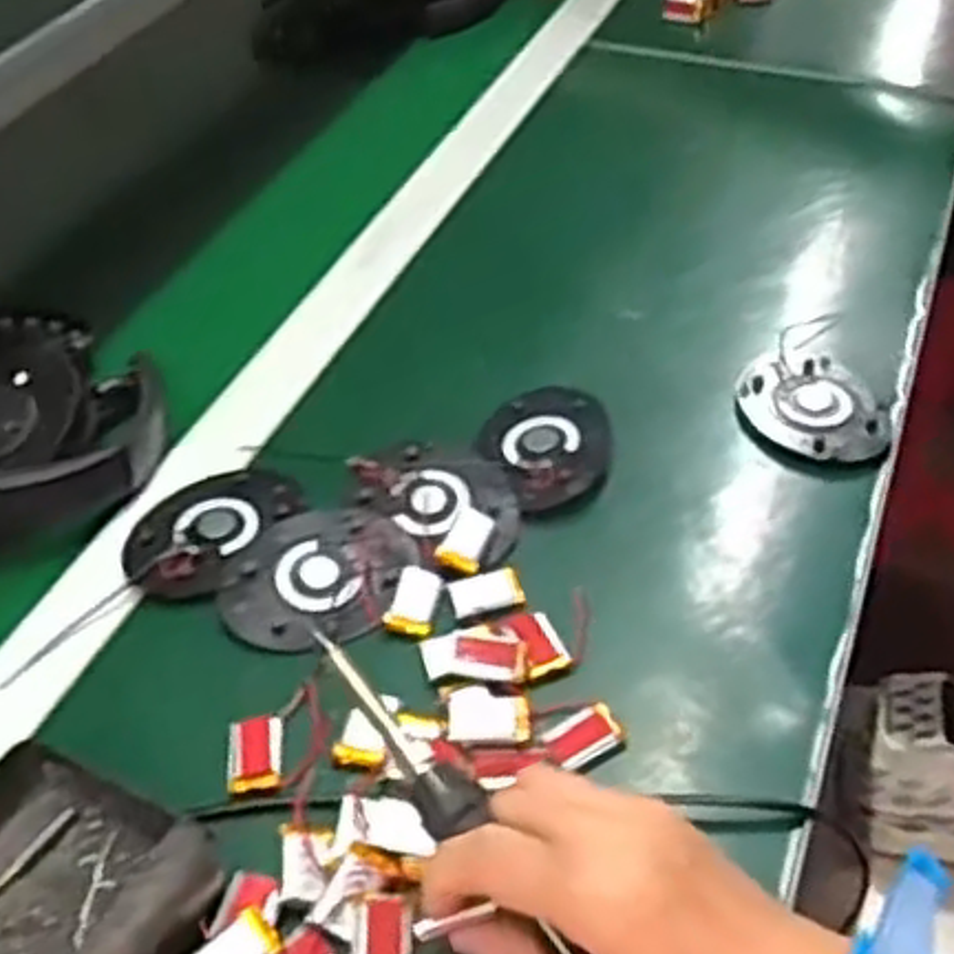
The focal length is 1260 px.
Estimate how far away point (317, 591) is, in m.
0.551
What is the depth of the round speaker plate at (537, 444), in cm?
62.2
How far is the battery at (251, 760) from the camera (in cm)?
48.9
